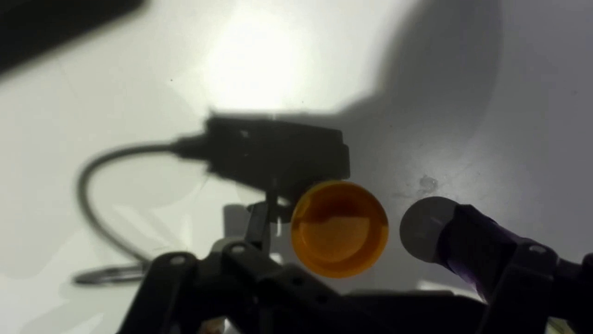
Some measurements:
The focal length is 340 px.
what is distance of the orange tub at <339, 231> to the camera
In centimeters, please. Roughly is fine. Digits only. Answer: 18
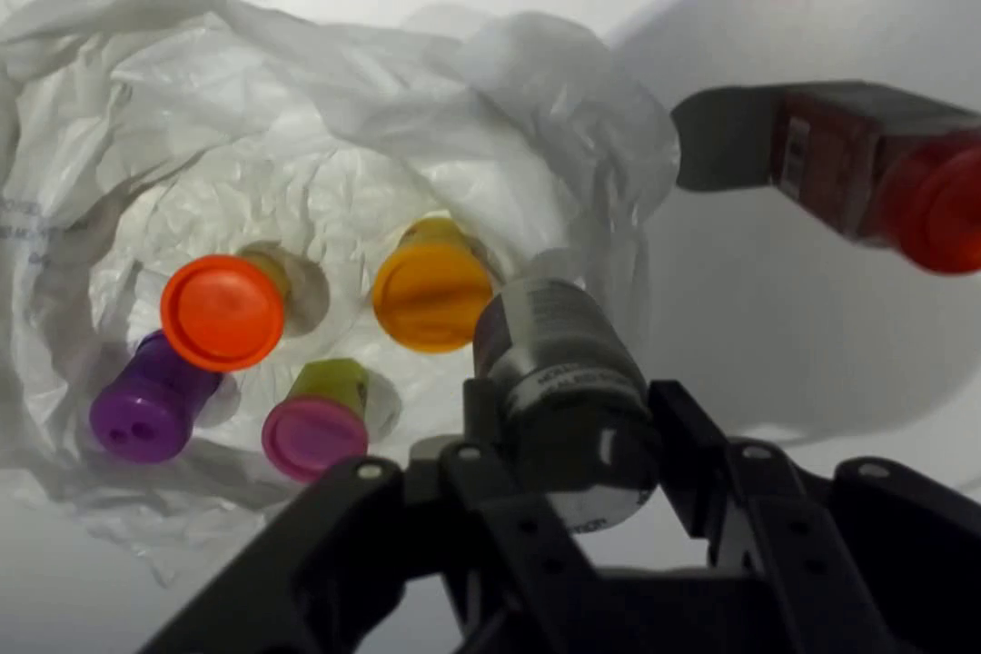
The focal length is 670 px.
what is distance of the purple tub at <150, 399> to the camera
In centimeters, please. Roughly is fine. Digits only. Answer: 31
